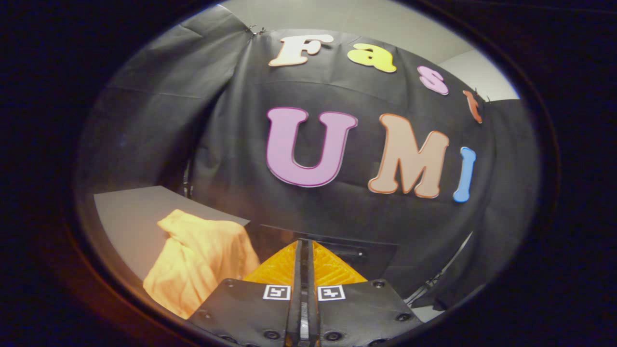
Prompt: Camera-to-pixel (183, 178) range (centimetres)?
Response: Around 50.1 centimeters.

Prompt: Camera-to-pixel (329, 121) range (centimetres)?
Response: Around 46.3 centimeters.

Prompt: Camera-to-pixel (401, 274) range (centimetres)?
Response: Around 52.1 centimeters.

Prompt: Camera-to-pixel (361, 172) range (centimetres)?
Response: Around 47.6 centimeters.

Prompt: Camera-to-pixel (231, 204) range (centimetres)?
Response: Around 57.2 centimeters.

Prompt: Camera-to-pixel (369, 215) range (centimetres)?
Response: Around 50.3 centimeters.

